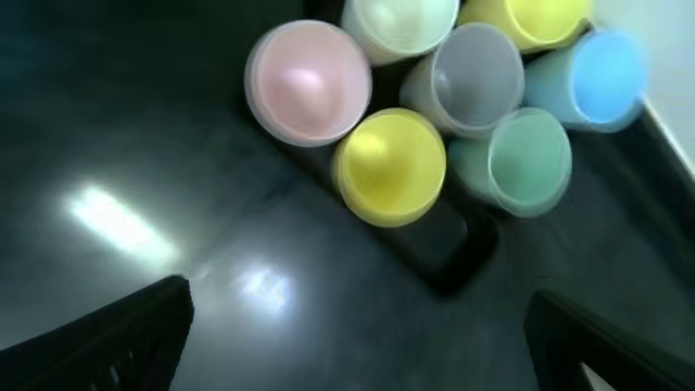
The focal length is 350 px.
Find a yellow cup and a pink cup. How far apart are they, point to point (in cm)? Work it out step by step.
Yellow cup: at (389, 163), depth ≈ 27.4 cm
Pink cup: at (307, 76), depth ≈ 25.5 cm
Gap across the image ≈ 8.7 cm
Depth gap = 27.4 − 25.5 = 1.9 cm
Distance = √(gap across the image² + depth gap²) = √(8.7² + 1.9²) = 8.9 cm
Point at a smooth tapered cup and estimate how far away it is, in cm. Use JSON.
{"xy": [513, 167], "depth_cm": 30.1}
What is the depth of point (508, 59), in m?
0.265
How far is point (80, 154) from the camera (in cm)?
27.5
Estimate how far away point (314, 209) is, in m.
0.325
